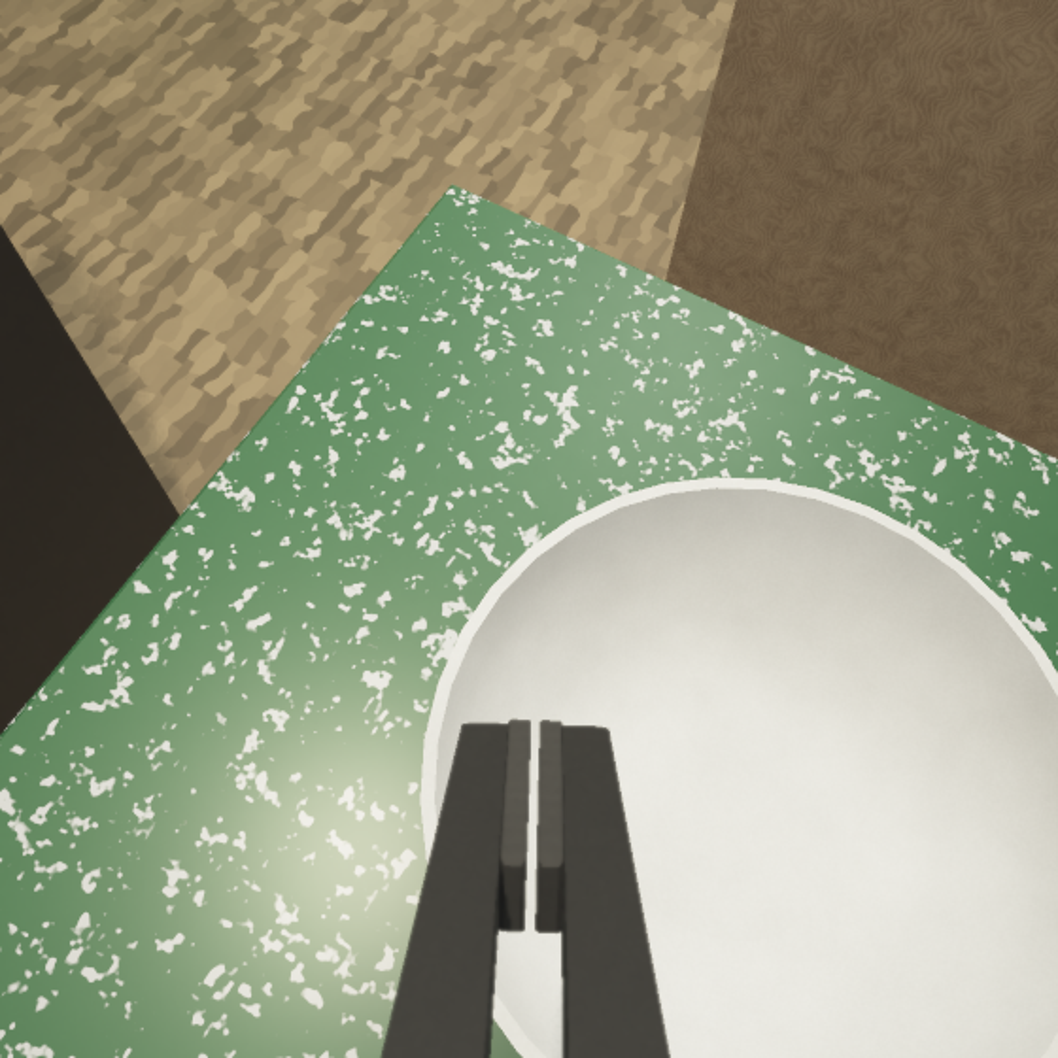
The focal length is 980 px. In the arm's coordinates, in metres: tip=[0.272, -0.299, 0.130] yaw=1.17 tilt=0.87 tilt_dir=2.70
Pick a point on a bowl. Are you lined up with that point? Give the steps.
Bowl: at (786, 771)
Where the gripper would land if lowered straight down: (506, 885)
Gap right in the image: about 0.071 m
Gap up in the image: about 0.031 m
Image right, in the arm's axes = (cos(yaw), sin(yaw)) = (cos(1.17), sin(1.17)) = (0.390, 0.921)
Image up, in the arm's axes = (-sin(yaw), cos(yaw)) = (-0.921, 0.390)
Move = gap right * image right + gap up * image up = 0.071 * (0.390, 0.921) + 0.031 * (-0.921, 0.390) = (-0.001, 0.077) m
New position = tip + move = (0.272, -0.299) + (-0.001, 0.077) = (0.271, -0.222) m
Length of the move = sqrt((-0.001)^2 + 0.077^2) = 0.077 m
Lined up (within 0.02 m)? 0.077 >= 0.02, so no
